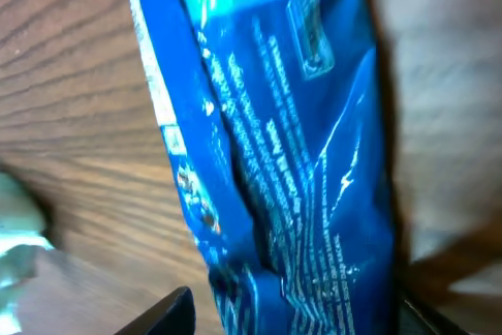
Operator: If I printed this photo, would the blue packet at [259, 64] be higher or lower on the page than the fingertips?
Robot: Higher.
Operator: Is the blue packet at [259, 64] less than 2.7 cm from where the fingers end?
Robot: No.
